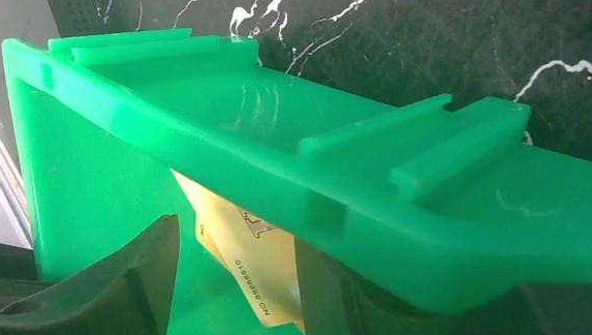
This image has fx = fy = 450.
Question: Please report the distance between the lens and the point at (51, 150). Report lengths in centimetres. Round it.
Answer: 14 cm.

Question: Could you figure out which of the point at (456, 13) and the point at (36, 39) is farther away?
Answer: The point at (36, 39).

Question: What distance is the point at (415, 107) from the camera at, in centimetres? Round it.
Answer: 11 cm.

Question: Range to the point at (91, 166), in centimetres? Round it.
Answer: 15 cm.

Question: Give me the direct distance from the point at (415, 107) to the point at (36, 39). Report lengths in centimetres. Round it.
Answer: 23 cm.

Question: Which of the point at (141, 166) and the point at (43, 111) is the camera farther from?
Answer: The point at (141, 166).

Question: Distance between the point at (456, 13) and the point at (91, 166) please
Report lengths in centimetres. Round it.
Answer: 12 cm.

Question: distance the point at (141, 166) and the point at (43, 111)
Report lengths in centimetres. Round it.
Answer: 4 cm.

